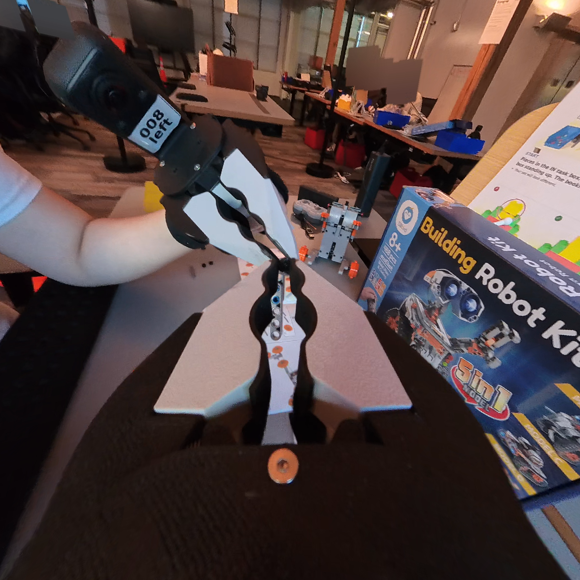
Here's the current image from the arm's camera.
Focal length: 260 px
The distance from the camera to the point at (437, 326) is 30.8 cm.
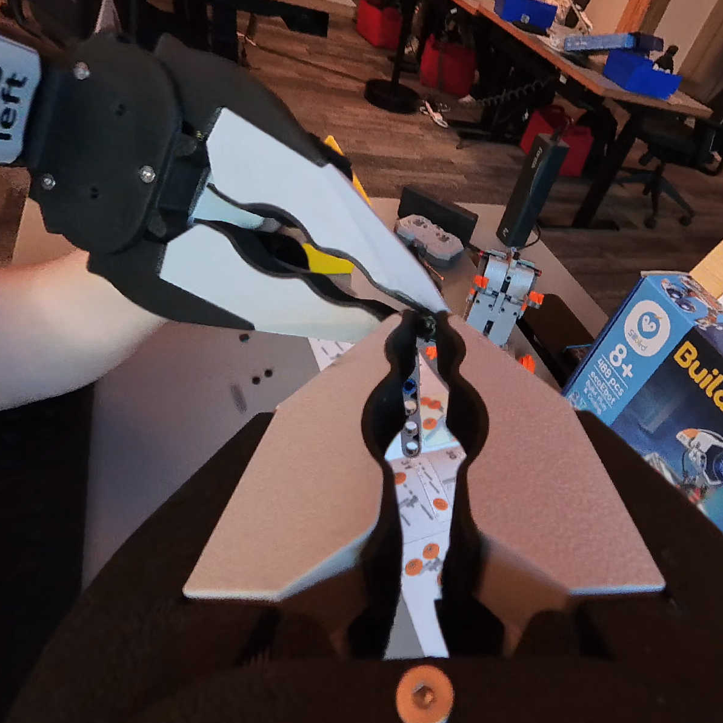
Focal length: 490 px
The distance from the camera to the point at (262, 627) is 6.4 cm.
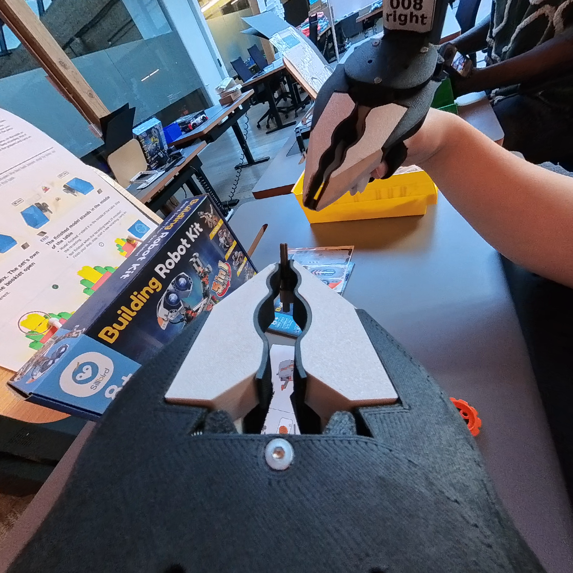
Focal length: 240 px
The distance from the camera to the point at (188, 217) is 35.4 cm.
